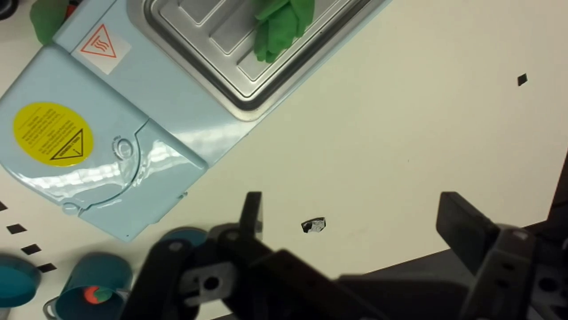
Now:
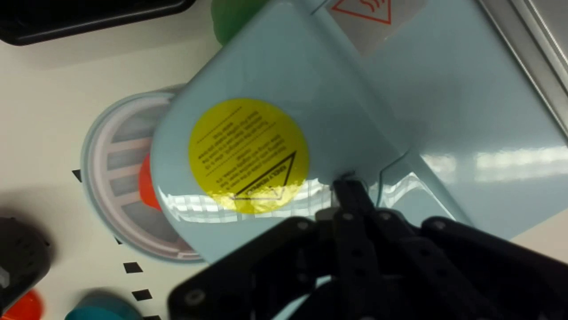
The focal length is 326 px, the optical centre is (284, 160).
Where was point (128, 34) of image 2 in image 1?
out of view
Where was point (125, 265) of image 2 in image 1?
[8, 227]
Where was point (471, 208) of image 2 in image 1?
[192, 147]
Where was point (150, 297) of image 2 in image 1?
[39, 249]
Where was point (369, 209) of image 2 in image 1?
on the gripper
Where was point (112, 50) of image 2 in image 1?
out of view
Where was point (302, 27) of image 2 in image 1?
[64, 63]
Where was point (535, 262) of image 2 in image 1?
on the gripper
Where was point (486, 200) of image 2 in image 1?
[198, 142]
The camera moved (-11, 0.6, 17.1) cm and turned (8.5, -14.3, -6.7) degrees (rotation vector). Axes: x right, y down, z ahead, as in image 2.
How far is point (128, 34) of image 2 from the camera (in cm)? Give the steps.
In image 1: out of view, so can't triangulate
Depth ~ 36.1 cm
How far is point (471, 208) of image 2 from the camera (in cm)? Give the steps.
In image 1: (192, 147)
Lens distortion: small
Corrected for the turn = (192, 147) rotated by (-8.5, 14.3, 6.7) degrees = (275, 190)
Shift in x = 275 - 471 = -196 px
Pixels from centre = 275 - 284 = -9 px
Depth = (focal length * move right - pixels from centre * move ahead) / shift = (326 * (-11) - (-9) * 17.1) / (-196) = (-3586 - (-153.9)) / (-196) = -3432.1 / (-196) = 17.5 cm
